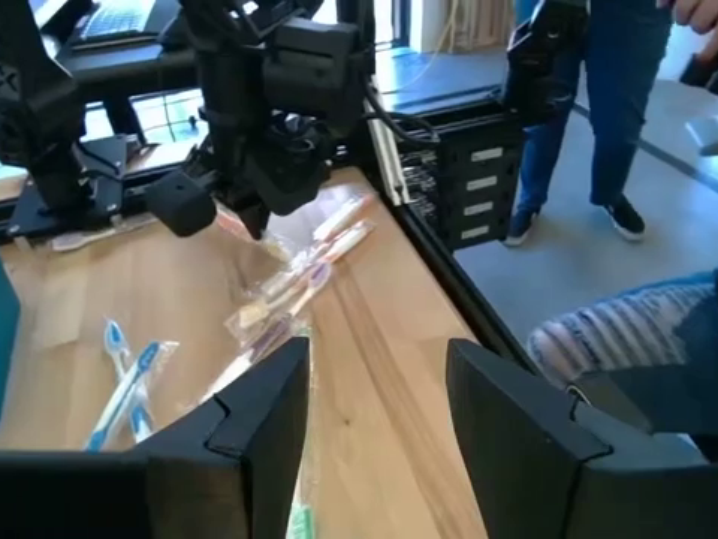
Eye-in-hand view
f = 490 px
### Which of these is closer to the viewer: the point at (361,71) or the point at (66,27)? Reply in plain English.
The point at (361,71) is closer.

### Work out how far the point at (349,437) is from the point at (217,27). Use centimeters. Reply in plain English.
30.8 cm or so.

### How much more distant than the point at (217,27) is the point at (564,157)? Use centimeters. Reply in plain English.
It's 191.0 cm farther away.

